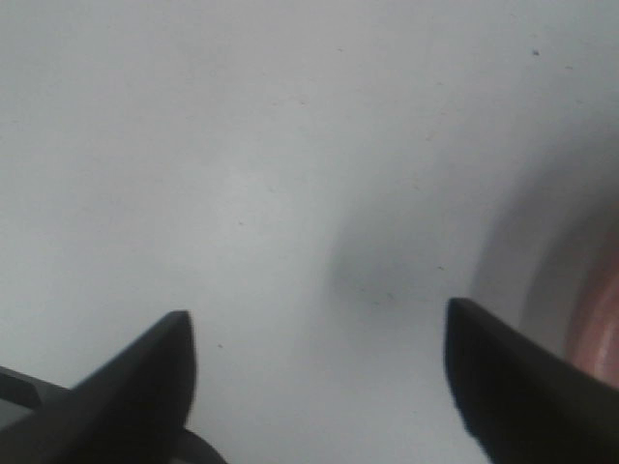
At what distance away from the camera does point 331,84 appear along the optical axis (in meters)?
0.207

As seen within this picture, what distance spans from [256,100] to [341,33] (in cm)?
4.6

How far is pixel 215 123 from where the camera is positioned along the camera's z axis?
21.5 centimetres

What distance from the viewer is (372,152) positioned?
0.677 feet

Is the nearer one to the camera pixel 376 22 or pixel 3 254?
pixel 376 22

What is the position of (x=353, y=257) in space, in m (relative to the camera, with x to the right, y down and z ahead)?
(0.019, 0.019, 0.209)

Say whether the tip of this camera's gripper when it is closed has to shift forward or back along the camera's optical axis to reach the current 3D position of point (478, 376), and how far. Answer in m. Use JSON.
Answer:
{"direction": "back", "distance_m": 0.021}

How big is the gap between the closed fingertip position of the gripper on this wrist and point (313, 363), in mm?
100

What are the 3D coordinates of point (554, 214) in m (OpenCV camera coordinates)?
(0.100, 0.000, 0.200)

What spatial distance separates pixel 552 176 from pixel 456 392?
12.2 cm

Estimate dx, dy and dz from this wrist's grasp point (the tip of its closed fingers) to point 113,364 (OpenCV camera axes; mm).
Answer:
(-36, -4, -31)

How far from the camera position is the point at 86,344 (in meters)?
0.232

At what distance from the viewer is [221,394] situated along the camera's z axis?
8.72 inches

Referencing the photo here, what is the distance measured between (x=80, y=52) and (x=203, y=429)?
0.182 m

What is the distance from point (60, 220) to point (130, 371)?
17.4 centimetres

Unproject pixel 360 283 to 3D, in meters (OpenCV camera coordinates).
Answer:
(0.022, 0.030, 0.209)

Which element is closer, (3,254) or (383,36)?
(383,36)

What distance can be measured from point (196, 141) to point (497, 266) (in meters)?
0.140

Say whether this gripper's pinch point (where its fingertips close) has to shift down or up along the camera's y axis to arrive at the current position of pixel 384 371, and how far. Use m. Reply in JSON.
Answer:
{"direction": "down", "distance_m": 0.037}

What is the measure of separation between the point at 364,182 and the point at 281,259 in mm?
50

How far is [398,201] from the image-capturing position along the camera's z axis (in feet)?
0.675

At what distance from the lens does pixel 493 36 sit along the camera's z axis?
0.199 meters

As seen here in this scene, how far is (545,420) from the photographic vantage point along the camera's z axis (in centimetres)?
7.4

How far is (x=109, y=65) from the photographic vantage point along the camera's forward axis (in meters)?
0.221
